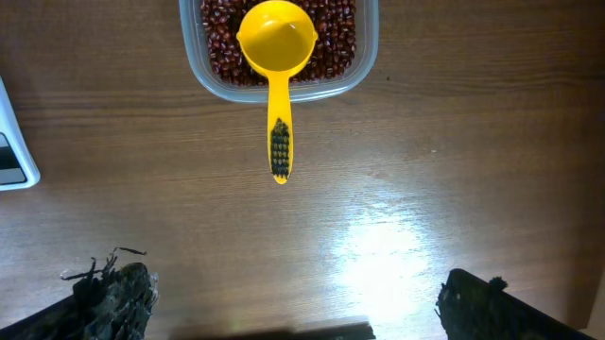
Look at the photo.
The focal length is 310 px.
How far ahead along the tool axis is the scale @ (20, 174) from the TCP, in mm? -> around 212 mm
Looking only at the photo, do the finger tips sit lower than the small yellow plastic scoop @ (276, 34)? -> yes
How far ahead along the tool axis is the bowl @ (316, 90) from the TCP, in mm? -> around 201 mm
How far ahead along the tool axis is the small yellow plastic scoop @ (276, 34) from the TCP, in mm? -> around 229 mm
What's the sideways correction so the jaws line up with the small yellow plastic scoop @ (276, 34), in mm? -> 23 mm left
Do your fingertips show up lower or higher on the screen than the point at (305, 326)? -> higher
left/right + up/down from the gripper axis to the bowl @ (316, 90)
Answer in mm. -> 13 mm right, then 23 mm up
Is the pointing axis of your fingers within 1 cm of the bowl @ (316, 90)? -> no
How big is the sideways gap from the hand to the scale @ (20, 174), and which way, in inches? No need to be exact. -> 12 in left
